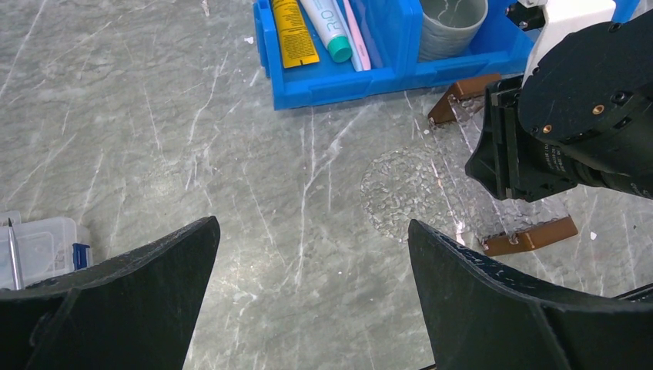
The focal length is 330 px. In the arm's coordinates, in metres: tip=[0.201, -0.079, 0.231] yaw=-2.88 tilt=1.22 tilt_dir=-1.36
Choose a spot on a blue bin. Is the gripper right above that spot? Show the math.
Blue bin: pixel (325, 82)
Where the gripper would land: (292, 269)
Offset right in the image ≈ 0.026 m
Offset up in the image ≈ 0.194 m
Image right, in the arm's axes = (cos(yaw), sin(yaw)) = (cos(-2.88), sin(-2.88)) = (-0.966, -0.259)
Image up, in the arm's axes = (-sin(yaw), cos(yaw)) = (0.259, -0.966)
Move = offset right × image right + offset up × image up = 0.026 × (-0.966, -0.259) + 0.194 × (0.259, -0.966) = (0.025, -0.194) m
Goal = tip + move = (0.201, -0.079) + (0.025, -0.194) = (0.226, -0.273) m
Distance to move = √(0.025² + (-0.194)²) = 0.196 m
Lined up (within 0.02 m)? 0.196 ≥ 0.02, so no
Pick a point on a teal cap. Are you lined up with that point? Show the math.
Teal cap: pixel (339, 46)
Where the gripper would land: (292, 269)
Offset right in the image ≈ 0.045 m
Offset up in the image ≈ 0.265 m
Image right, in the arm's axes = (cos(yaw), sin(yaw)) = (cos(-2.88), sin(-2.88)) = (-0.966, -0.259)
Image up, in the arm's axes = (-sin(yaw), cos(yaw)) = (0.259, -0.966)
Move = offset right × image right + offset up × image up = 0.045 × (-0.966, -0.259) + 0.265 × (0.259, -0.966) = (0.025, -0.268) m
Goal = tip + move = (0.201, -0.079) + (0.025, -0.268) = (0.226, -0.347) m
Distance to move = √(0.025² + (-0.268)²) = 0.269 m
Lined up (within 0.02 m)? 0.269 ≥ 0.02, so no
